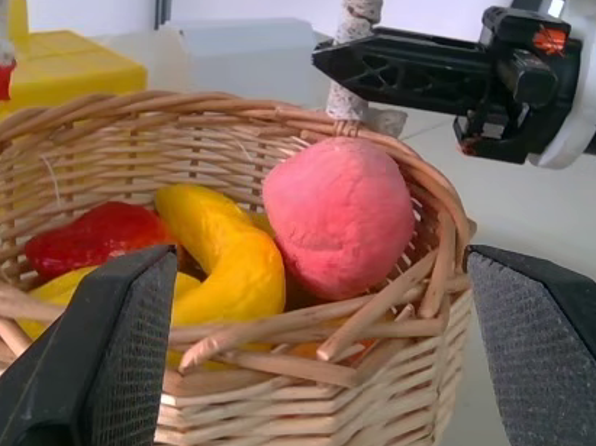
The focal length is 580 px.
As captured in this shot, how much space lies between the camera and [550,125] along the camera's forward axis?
23.5 cm

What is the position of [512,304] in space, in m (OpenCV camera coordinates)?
(0.033, 0.012, 0.089)

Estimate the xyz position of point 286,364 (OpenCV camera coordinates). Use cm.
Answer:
(-0.3, 3.4, 13.8)

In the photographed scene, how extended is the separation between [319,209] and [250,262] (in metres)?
0.03

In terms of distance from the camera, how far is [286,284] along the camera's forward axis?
232mm

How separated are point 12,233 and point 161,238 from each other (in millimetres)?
67

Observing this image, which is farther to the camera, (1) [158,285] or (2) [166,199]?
(2) [166,199]

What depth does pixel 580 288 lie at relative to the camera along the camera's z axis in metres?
0.08

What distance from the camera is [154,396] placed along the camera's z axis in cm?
8.8

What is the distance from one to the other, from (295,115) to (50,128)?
116 mm

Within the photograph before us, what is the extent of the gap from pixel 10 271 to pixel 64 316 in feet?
0.67

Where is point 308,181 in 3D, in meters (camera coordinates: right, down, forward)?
(0.004, -0.016, 0.222)

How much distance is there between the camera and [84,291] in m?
0.08

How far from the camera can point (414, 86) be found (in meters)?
0.24

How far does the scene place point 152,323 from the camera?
88 millimetres

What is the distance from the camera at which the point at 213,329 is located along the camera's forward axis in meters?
0.14

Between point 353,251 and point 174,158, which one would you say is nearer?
point 353,251

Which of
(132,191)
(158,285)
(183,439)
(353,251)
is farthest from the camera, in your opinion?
(132,191)

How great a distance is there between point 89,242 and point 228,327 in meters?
0.15

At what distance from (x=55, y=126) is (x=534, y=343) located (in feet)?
0.79

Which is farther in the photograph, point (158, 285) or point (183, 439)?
point (183, 439)

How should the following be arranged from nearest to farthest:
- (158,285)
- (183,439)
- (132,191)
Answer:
(158,285) → (183,439) → (132,191)

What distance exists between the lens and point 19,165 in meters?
0.25
